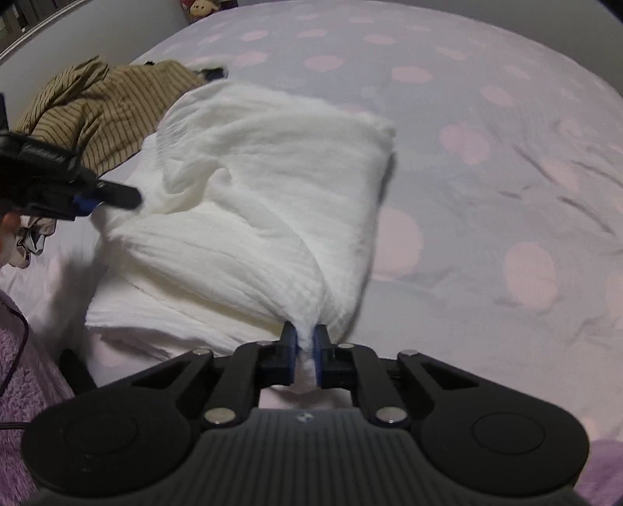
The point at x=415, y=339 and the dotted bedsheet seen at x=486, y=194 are 17.7 cm apart.
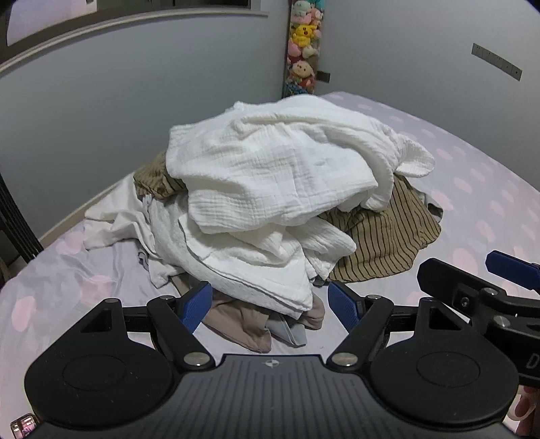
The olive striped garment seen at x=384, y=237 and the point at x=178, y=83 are 141.4 cm apart.
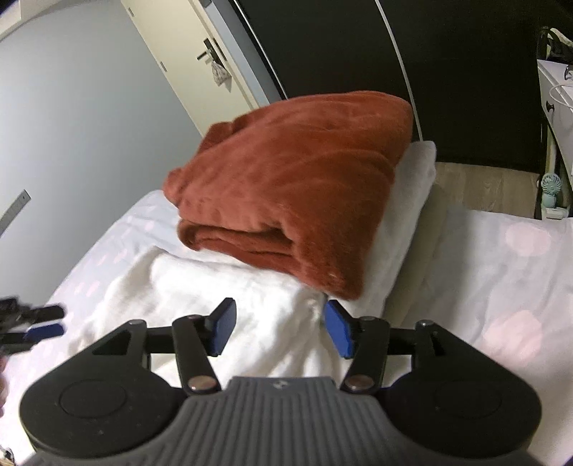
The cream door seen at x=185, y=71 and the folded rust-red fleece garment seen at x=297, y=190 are 208.9 cm apart.
